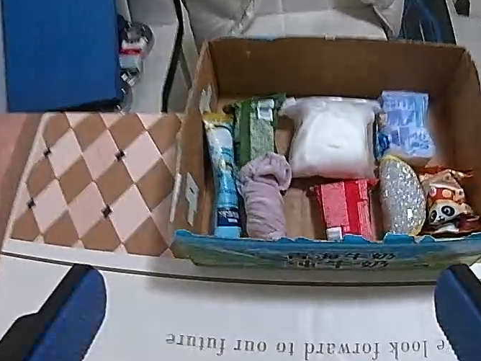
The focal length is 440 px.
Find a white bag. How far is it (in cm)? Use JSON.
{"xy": [333, 137], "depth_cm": 51.3}
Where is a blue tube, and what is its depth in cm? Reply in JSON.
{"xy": [225, 182], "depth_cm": 49.9}
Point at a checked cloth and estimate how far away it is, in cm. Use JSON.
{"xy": [91, 171], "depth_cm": 57.0}
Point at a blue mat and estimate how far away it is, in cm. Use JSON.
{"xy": [59, 20], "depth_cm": 95.0}
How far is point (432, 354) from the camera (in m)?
0.428
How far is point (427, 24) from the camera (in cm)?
153.2
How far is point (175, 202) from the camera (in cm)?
41.9
